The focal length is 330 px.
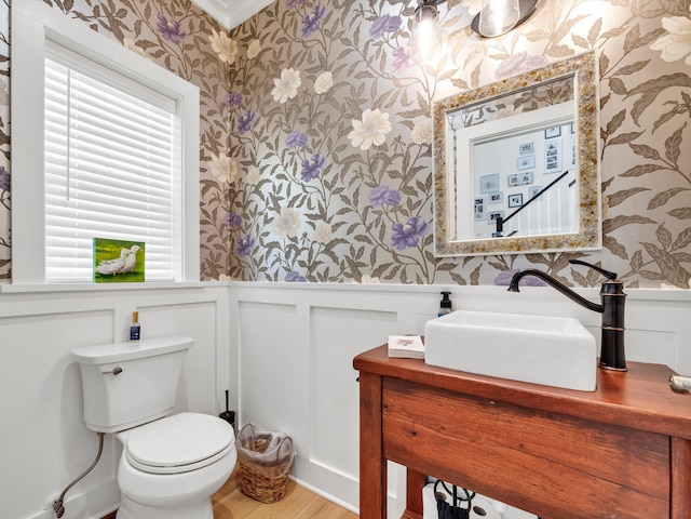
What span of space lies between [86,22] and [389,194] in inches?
59.4

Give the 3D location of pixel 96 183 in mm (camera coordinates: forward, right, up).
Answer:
(1517, -1148, 351)

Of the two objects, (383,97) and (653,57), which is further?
(383,97)

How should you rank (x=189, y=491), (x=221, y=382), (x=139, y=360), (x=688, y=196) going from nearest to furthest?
(x=688, y=196), (x=189, y=491), (x=139, y=360), (x=221, y=382)

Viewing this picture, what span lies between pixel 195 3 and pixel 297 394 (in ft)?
7.24

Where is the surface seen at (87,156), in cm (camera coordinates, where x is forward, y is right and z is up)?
(149, -117, 47)

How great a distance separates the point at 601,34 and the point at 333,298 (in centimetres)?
134

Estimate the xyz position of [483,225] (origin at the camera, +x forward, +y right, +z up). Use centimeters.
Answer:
(120, 50, 12)

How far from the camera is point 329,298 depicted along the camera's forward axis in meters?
1.57

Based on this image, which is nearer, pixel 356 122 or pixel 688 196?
pixel 688 196

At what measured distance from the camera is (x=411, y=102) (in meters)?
1.35

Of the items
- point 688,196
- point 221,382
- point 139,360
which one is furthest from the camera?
point 221,382

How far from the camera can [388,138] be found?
142cm

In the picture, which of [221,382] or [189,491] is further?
[221,382]

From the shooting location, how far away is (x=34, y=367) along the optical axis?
4.14 ft

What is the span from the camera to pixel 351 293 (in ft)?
4.91

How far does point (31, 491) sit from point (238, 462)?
2.79 feet

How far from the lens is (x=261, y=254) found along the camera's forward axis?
1867 mm

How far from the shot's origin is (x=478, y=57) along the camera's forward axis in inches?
47.5

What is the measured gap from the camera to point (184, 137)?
1.79 metres

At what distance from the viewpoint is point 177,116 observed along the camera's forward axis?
1.81 m

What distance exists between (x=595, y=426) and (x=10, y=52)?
215 cm

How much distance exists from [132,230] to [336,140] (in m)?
1.11
